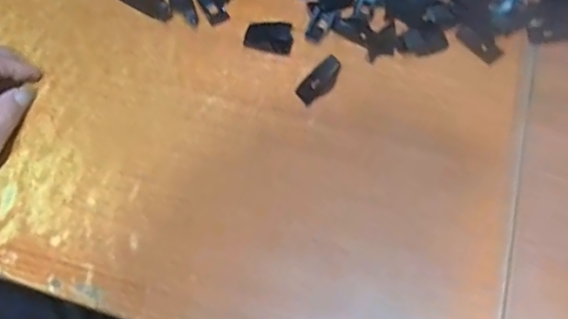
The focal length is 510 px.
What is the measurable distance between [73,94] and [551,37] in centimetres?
40.7

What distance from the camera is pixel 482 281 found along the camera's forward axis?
33.3cm

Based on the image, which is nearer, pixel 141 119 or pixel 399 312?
pixel 399 312

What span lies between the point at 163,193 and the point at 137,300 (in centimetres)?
7.8

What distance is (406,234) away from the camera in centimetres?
34.6

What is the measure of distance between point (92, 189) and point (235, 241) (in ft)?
0.392

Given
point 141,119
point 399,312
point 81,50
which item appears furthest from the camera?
point 81,50

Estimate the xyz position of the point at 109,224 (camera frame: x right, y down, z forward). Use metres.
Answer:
(-0.126, 0.047, 0.366)

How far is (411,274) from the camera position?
0.336 meters

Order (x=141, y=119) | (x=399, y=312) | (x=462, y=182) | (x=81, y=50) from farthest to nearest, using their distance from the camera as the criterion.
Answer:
(x=81, y=50) > (x=141, y=119) > (x=462, y=182) > (x=399, y=312)

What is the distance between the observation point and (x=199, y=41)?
446 millimetres

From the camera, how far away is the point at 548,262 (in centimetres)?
34.1

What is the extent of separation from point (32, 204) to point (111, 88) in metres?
0.113

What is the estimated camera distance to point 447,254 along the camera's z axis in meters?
0.341

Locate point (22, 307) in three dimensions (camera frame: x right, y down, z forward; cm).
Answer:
(-23.8, 13.4, 46.1)

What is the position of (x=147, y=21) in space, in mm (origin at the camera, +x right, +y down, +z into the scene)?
(-123, -125, 457)

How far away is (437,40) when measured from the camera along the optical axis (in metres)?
0.428

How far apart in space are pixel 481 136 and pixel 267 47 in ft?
0.620

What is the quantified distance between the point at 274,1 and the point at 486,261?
286mm

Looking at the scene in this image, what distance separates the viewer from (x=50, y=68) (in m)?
0.438

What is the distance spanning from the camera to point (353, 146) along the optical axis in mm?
384

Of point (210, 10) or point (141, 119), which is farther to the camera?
point (210, 10)
